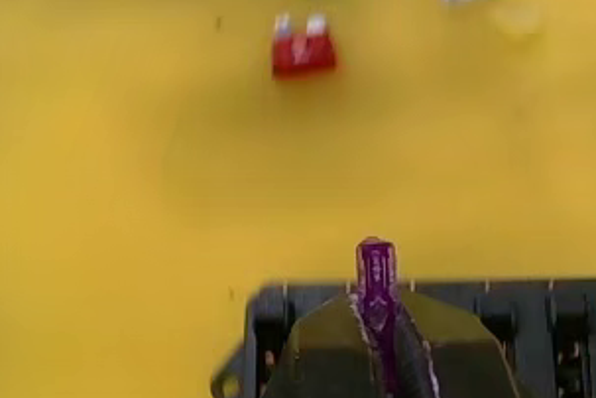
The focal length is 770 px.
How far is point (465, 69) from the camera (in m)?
0.209
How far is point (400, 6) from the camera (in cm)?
22.0
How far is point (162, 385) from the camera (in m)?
0.189
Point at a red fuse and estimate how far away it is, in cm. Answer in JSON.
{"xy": [299, 56], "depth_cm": 21.1}
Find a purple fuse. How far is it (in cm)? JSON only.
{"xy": [374, 255], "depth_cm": 10.4}
